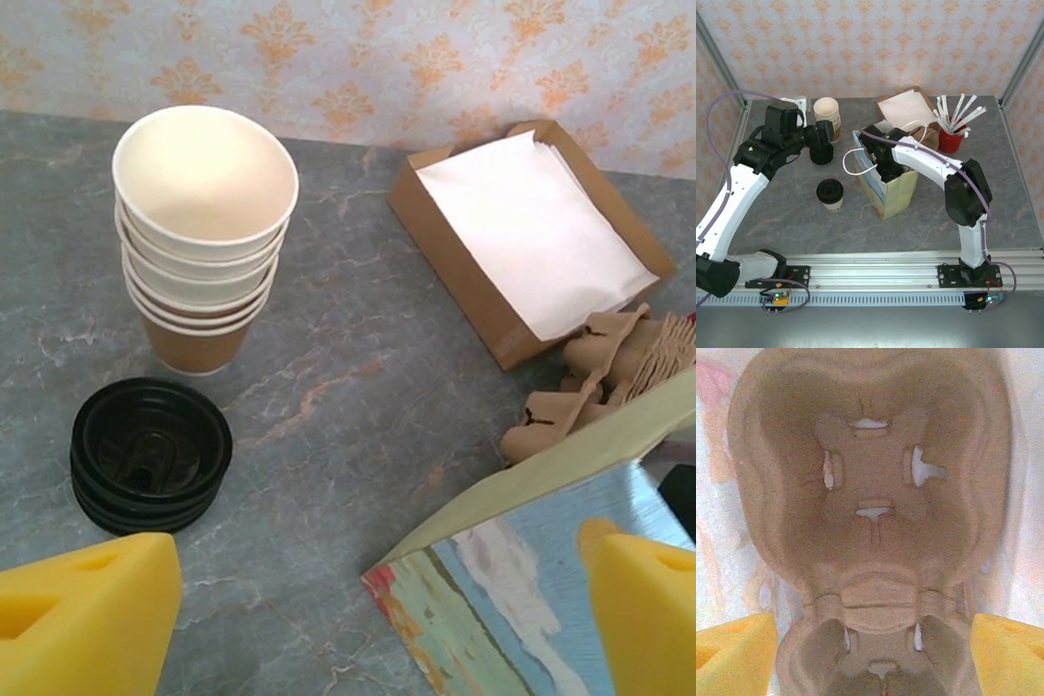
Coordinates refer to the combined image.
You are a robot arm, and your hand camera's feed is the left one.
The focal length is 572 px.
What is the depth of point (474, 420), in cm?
47.5
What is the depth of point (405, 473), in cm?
43.5
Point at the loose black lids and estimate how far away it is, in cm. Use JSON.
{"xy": [151, 451], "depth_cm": 34.2}
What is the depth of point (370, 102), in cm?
54.8
